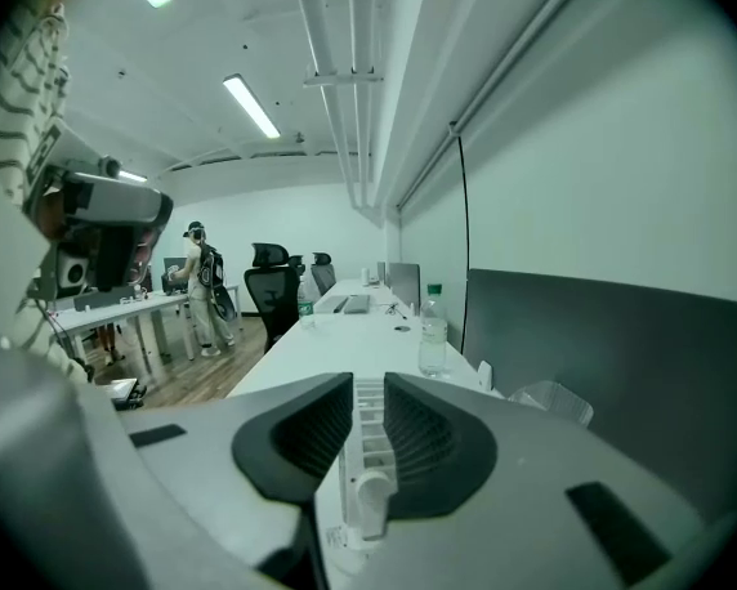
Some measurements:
Prompt: ok so the surface at x=393, y=222 and the surface at x=463, y=195, which one is further away from the camera in this shot
A) the surface at x=463, y=195
B) the surface at x=393, y=222
Response: B) the surface at x=393, y=222

Prompt: ok so the surface at x=228, y=253 and the surface at x=195, y=303, which one is further away from the camera in this shot
A) the surface at x=228, y=253
B) the surface at x=195, y=303
Response: A) the surface at x=228, y=253

Prompt: Depth estimate for the surface at x=246, y=238, please.
A) 5.3 feet
B) 11.0 feet
Response: B) 11.0 feet

Prompt: Distance of the surface at x=463, y=195 relative to the surface at x=228, y=253?
A) 13.6 feet
B) 20.2 feet
Response: A) 13.6 feet

Prompt: Let me know the depth of the surface at x=271, y=142.
A) 32.8 feet
B) 60.3 feet
C) 9.7 feet
D) 17.9 feet
Response: C) 9.7 feet

Prompt: Taking depth into account, what's the distance between the surface at x=393, y=222 and the surface at x=277, y=142?
A) 6.1 feet
B) 3.9 feet
C) 9.7 feet
Response: C) 9.7 feet

Prompt: Looking at this photo, what's the depth of the surface at x=277, y=142?
A) 9.8 feet
B) 28.4 feet
C) 16.7 feet
Response: A) 9.8 feet

